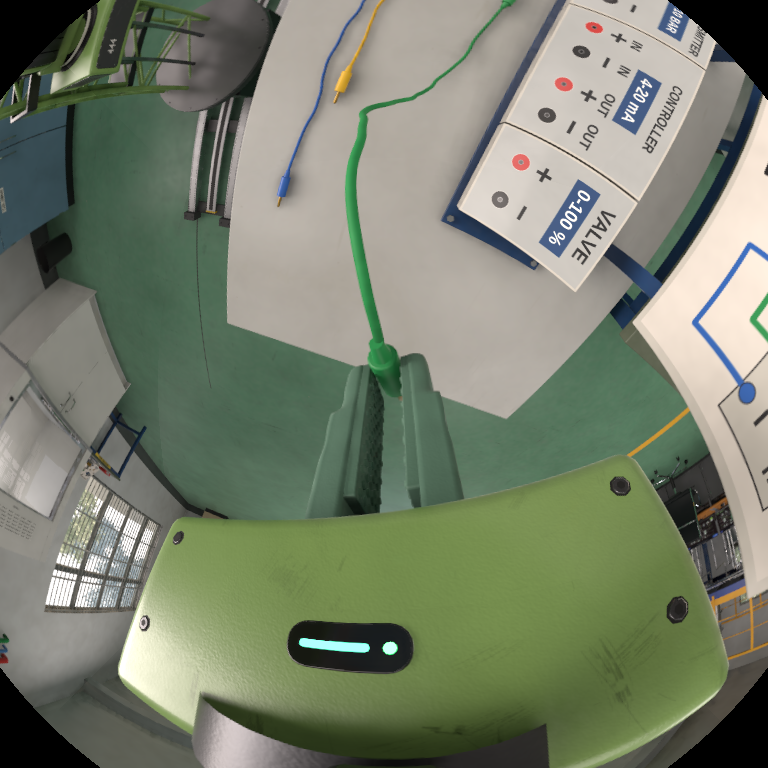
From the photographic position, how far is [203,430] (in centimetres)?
260.5

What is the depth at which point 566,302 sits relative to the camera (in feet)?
1.301

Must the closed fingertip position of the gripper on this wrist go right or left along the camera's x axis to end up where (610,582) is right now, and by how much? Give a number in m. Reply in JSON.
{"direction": "right", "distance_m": 0.027}

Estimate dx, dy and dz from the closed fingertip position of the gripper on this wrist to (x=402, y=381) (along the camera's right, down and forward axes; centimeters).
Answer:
(0.3, 1.0, -3.9)

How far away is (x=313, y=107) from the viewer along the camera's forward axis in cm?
23.8

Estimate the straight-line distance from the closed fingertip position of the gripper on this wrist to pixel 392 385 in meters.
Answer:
0.020

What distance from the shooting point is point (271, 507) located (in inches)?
166.11

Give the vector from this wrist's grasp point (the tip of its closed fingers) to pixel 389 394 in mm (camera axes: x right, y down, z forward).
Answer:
(-1, 16, -6)

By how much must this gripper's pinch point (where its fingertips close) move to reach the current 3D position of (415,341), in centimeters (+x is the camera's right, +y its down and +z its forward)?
(5.2, -6.4, 35.7)

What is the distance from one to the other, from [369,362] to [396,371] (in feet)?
0.040

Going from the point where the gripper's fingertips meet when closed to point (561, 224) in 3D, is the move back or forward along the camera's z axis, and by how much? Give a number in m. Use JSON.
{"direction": "forward", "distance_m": 0.087}

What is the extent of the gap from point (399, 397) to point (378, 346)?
0.051 meters

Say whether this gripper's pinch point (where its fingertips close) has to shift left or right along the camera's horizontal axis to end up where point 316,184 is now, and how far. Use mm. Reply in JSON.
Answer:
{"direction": "left", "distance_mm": 96}

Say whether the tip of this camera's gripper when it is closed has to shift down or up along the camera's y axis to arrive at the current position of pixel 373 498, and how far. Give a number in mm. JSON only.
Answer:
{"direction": "down", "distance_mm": 45}

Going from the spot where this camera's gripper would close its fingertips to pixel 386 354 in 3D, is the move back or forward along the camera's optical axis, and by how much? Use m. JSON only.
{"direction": "back", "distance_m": 0.033}

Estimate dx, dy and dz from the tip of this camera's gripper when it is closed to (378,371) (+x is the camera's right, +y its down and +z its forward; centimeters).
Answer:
(-0.6, 0.6, -2.8)

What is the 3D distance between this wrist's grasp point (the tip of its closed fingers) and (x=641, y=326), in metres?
0.290

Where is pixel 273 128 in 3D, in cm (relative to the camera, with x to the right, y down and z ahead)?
(-14.9, -34.4, 25.8)

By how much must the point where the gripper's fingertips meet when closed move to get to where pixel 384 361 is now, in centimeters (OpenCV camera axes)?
(-0.4, 0.2, -3.1)
